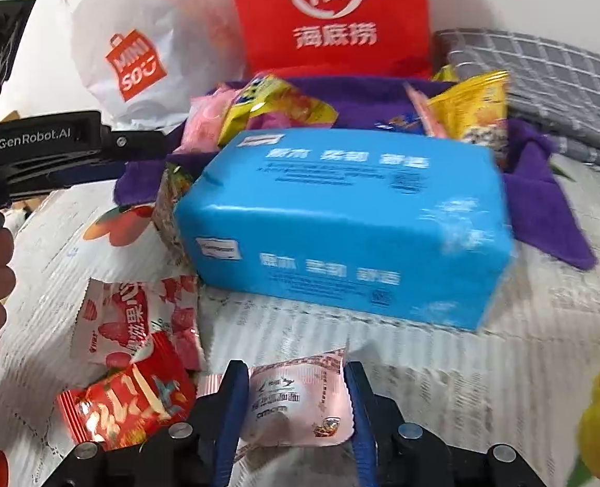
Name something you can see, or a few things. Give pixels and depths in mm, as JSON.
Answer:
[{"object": "blue tissue pack", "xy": [341, 231], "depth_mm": 126}, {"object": "small pale pink snack packet", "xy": [295, 408], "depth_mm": 101}, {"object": "red packet", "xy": [123, 408], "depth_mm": 102}]

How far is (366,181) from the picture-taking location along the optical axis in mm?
133

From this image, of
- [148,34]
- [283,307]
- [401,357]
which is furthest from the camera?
[148,34]

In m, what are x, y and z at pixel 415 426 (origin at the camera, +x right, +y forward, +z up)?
(0.031, 0.070, -0.047)

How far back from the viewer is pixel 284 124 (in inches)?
9.52

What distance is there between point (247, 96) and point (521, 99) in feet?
0.830

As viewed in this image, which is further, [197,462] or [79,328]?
[79,328]

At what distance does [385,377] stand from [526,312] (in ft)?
0.291

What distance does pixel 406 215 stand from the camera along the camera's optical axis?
0.118 meters

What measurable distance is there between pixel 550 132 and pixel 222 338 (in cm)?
34.3

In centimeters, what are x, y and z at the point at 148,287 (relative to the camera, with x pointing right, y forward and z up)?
(-8.2, 15.9, -2.2)

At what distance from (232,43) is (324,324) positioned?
411 mm

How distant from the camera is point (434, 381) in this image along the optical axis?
12.3 centimetres

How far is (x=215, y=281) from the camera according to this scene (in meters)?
0.176

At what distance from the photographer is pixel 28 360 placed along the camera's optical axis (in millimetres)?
157

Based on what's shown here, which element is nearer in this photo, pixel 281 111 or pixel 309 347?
pixel 309 347

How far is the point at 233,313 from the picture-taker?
0.167m

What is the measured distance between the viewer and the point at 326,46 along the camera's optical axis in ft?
1.103
